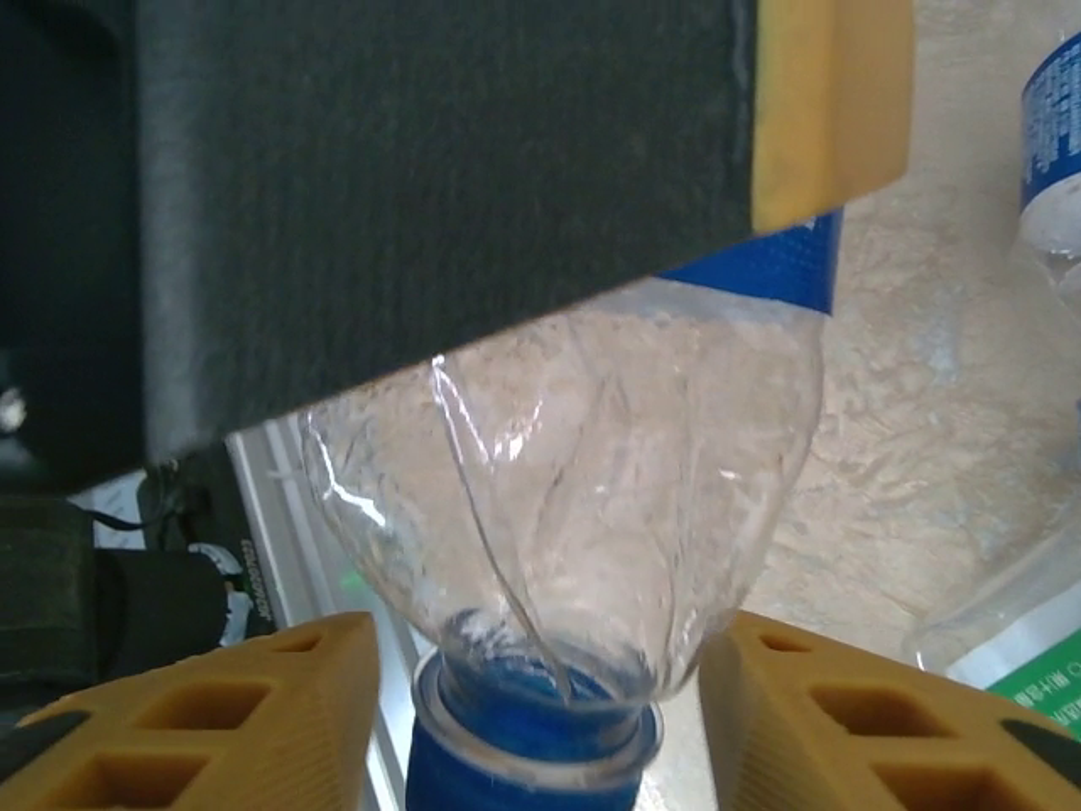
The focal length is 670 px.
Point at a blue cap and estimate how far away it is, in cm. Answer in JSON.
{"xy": [532, 744], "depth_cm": 7.5}
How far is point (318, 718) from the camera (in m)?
0.071
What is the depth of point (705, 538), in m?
0.076
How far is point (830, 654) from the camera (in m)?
0.076
